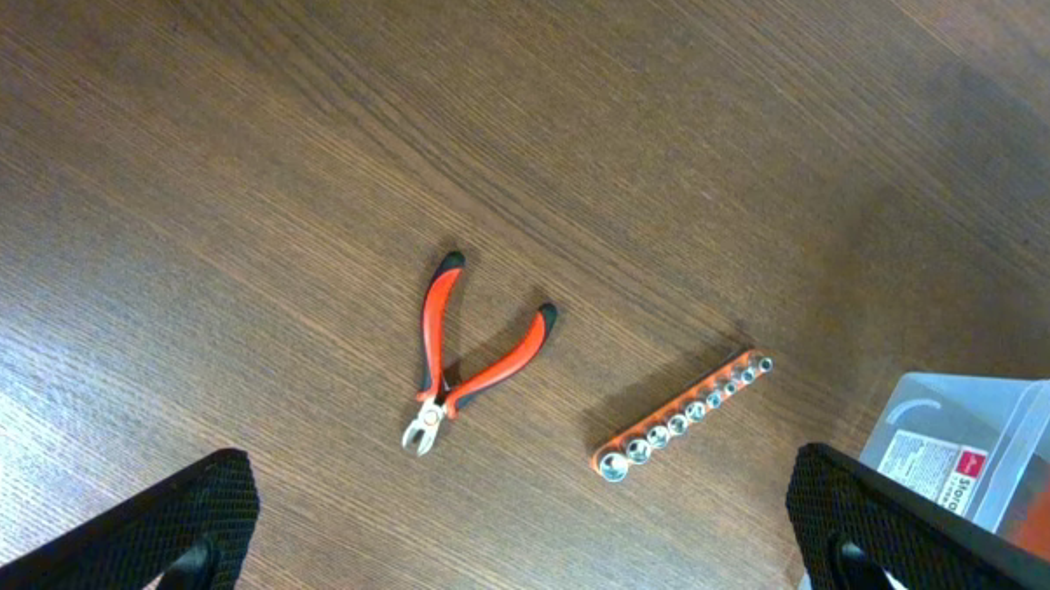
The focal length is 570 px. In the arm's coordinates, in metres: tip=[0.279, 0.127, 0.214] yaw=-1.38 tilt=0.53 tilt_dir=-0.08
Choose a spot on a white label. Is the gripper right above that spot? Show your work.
White label: at (935, 459)
Spot straight below the gripper: (462, 359)
Error right in the image ≈ 0.251 m
Error up in the image ≈ -0.051 m
Image right, in the arm's axes = (cos(yaw), sin(yaw)) = (cos(-1.38), sin(-1.38)) = (0.190, -0.982)
Image up, in the arm's axes = (-sin(yaw), cos(yaw)) = (0.982, 0.190)
Move = error right * image right + error up * image up = 0.251 * (0.190, -0.982) + (-0.051) * (0.982, 0.190) = (-0.002, -0.256) m
Target = tip + move = (0.279, 0.127) + (-0.002, -0.256) = (0.277, -0.129) m
Length of the move = sqrt((-0.002)^2 + (-0.256)^2) = 0.256 m
Lined up (within 0.02 m)? 0.256 >= 0.02, so no
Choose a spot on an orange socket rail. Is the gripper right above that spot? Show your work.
Orange socket rail: at (682, 419)
Spot straight below the gripper: (462, 359)
Error right in the image ≈ 0.126 m
Error up in the image ≈ -0.034 m
Image right, in the arm's axes = (cos(yaw), sin(yaw)) = (cos(-1.38), sin(-1.38)) = (0.190, -0.982)
Image up, in the arm's axes = (-sin(yaw), cos(yaw)) = (0.982, 0.190)
Move = error right * image right + error up * image up = 0.126 * (0.190, -0.982) + (-0.034) * (0.982, 0.190) = (-0.009, -0.130) m
Target = tip + move = (0.279, 0.127) + (-0.009, -0.130) = (0.270, -0.003) m
Length of the move = sqrt((-0.009)^2 + (-0.130)^2) = 0.130 m
Lined up (within 0.02 m)? 0.130 >= 0.02, so no
